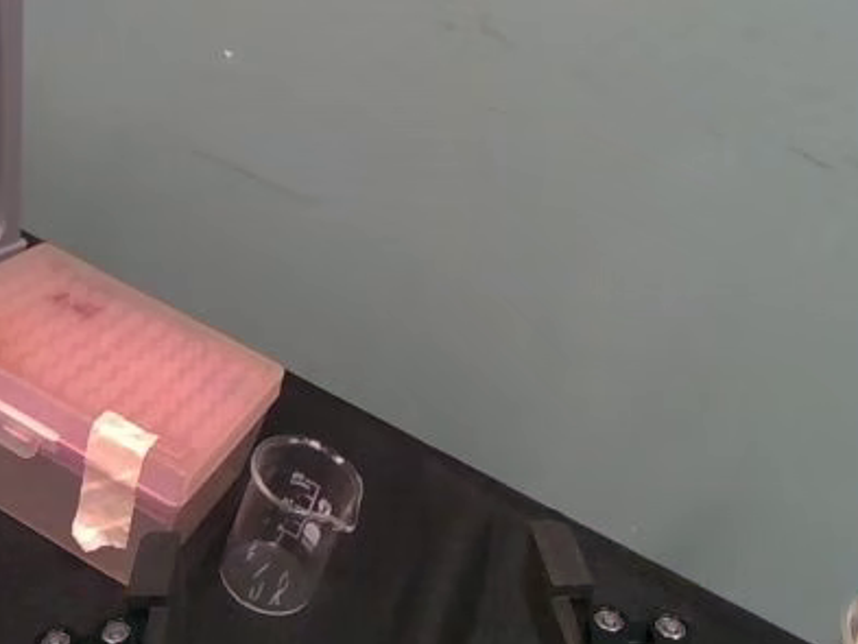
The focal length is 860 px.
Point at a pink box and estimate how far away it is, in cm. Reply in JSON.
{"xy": [7, 359], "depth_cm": 28.5}
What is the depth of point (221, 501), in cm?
33.2
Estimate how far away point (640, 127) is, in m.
0.594
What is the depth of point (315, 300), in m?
0.723
